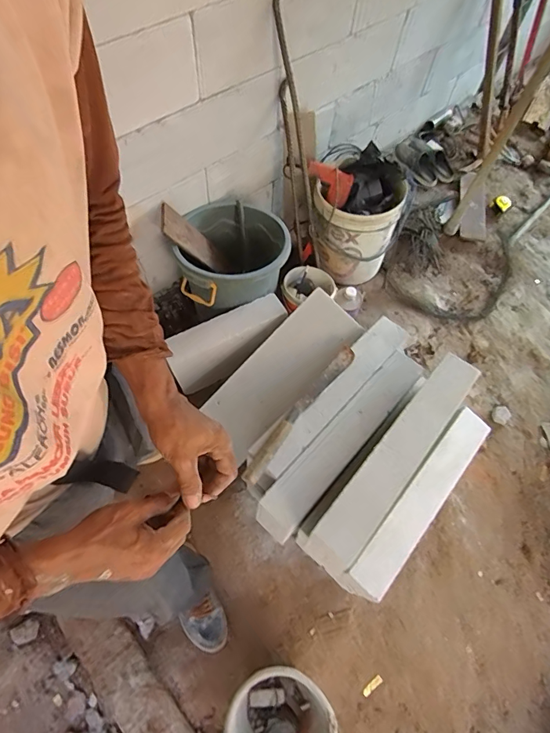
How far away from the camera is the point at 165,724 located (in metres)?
1.01

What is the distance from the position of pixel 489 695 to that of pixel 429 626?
0.21 m

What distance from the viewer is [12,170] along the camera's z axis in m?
0.21

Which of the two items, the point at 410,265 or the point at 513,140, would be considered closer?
the point at 410,265

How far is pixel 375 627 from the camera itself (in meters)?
1.15

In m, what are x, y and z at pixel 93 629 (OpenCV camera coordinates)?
(-0.478, 0.692, 1.099)

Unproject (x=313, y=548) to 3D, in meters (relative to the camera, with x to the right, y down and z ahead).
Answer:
(0.086, 0.411, 0.941)

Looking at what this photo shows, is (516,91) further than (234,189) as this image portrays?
Yes

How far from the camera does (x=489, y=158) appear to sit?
2022 mm

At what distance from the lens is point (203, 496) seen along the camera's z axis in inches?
18.24

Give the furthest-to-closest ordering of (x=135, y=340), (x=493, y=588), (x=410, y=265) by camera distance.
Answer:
(x=410, y=265)
(x=493, y=588)
(x=135, y=340)

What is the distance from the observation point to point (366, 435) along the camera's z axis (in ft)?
3.52

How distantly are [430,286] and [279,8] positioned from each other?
1.08 meters

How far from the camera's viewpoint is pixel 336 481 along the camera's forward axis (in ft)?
3.29

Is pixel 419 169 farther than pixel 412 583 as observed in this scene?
Yes

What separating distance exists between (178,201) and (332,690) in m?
1.46

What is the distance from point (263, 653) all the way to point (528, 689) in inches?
28.35

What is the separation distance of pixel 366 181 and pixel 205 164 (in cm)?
56.2

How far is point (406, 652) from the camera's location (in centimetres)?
113.7

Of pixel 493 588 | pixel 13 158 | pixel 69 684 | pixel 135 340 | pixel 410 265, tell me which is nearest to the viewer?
pixel 13 158

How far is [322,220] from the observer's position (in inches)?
57.80

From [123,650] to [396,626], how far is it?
0.73 m

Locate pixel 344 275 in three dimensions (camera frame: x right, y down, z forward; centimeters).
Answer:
(27.0, -35.3, 161.7)
